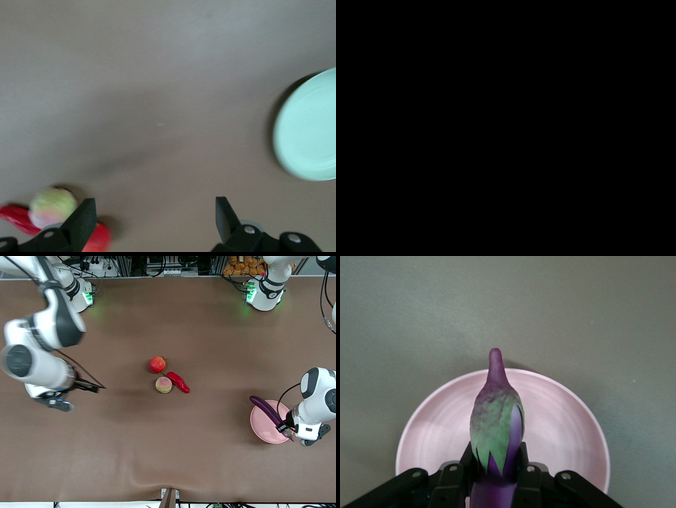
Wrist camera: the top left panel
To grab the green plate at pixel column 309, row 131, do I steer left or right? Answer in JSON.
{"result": "right"}
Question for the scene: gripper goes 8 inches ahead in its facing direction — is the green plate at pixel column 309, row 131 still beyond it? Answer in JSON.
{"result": true}
